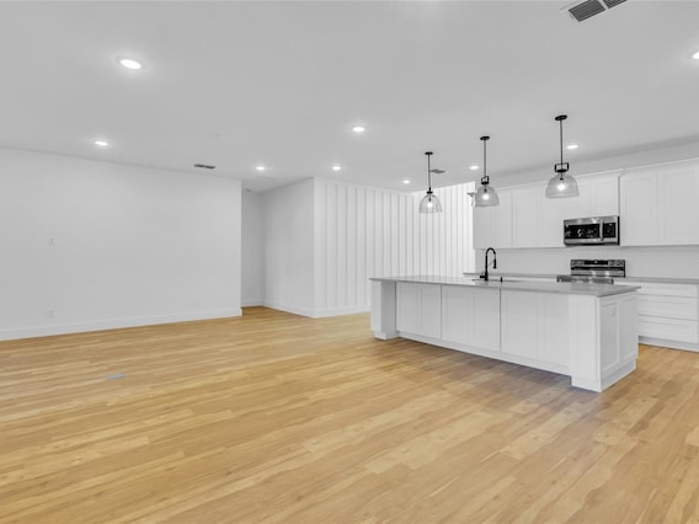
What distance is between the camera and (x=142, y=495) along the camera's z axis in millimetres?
1995

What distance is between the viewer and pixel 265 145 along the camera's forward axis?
533 centimetres

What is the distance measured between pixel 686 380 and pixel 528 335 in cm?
158

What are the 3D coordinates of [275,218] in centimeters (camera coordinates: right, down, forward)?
(-179, -106, 886)

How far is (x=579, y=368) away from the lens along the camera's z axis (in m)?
3.47

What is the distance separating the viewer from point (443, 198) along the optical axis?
1007cm

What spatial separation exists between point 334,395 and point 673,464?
242cm

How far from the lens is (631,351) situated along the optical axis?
12.6 feet

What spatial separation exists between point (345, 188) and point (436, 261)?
3.34 m

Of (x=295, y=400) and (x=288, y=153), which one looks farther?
(x=288, y=153)

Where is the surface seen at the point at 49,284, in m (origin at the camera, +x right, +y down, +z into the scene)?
(-4.79, 0.36, 5.91)

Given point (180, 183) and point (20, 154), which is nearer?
point (20, 154)

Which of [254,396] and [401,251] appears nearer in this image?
[254,396]

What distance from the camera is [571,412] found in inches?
117

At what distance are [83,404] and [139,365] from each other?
3.59ft

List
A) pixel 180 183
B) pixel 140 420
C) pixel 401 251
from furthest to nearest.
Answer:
1. pixel 401 251
2. pixel 180 183
3. pixel 140 420

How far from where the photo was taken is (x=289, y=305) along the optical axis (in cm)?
827

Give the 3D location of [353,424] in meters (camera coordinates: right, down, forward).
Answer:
(0.03, 1.24, 2.79)

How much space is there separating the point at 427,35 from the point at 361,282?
6.03 meters

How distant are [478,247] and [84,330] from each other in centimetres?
734

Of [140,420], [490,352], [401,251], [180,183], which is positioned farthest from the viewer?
[401,251]

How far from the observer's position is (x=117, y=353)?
486 centimetres

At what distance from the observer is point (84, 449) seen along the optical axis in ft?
8.14
